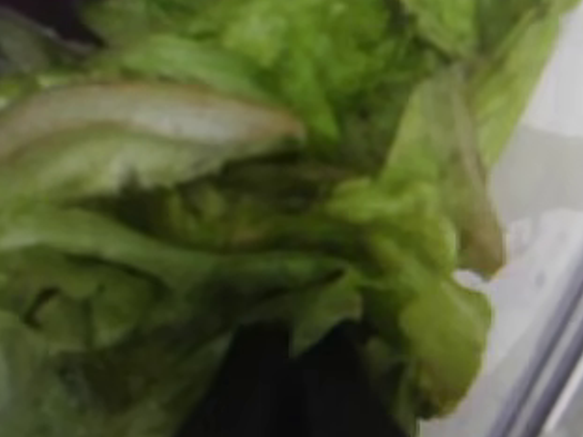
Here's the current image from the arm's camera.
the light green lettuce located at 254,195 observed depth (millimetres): 110
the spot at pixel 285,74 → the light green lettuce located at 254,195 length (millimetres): 16
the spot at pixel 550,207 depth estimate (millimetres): 144
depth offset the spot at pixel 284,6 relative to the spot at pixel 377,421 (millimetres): 22
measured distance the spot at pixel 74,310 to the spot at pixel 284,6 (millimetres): 47
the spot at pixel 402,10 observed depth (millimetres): 126
